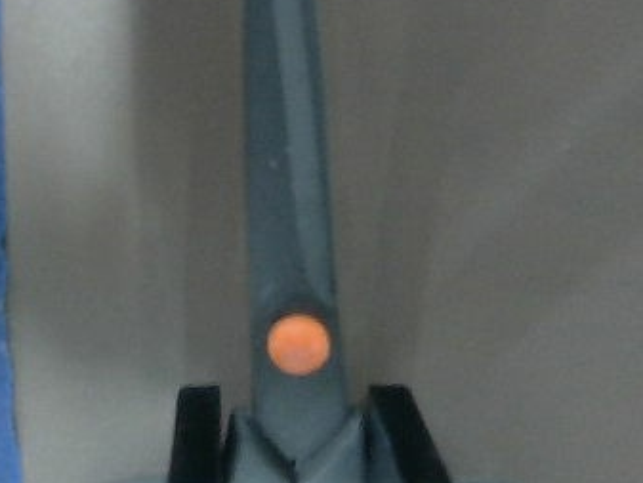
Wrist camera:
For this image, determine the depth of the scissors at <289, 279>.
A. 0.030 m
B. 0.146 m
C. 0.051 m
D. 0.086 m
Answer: B
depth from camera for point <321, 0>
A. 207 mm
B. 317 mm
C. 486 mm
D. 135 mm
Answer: D
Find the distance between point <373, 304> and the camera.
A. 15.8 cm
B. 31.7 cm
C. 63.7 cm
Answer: A
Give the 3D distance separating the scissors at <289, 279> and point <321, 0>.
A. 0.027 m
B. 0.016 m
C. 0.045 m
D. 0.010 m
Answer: C
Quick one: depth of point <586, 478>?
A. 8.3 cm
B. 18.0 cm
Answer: B
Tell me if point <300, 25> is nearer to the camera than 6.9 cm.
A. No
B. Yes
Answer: A
